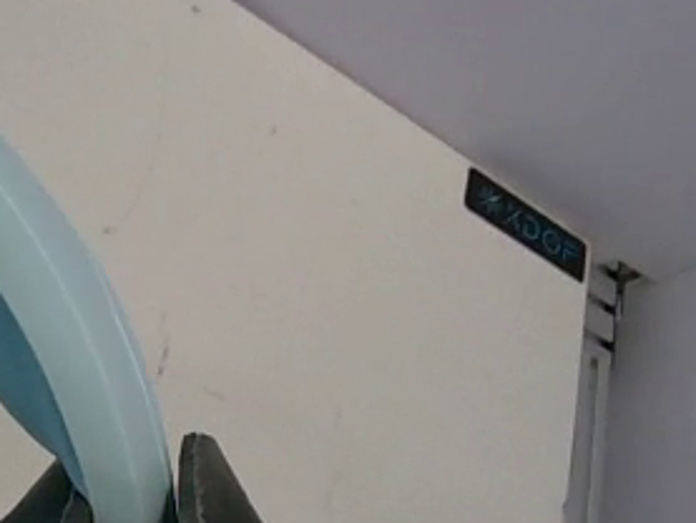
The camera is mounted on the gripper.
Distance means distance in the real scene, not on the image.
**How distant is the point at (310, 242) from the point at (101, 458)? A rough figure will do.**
Roughly 45 centimetres.

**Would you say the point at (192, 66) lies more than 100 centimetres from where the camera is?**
No.

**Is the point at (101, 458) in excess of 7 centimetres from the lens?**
Yes.

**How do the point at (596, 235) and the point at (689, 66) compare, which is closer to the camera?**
Looks like the point at (689, 66).

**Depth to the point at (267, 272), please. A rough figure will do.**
53 centimetres from the camera.

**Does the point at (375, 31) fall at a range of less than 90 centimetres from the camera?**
Yes.

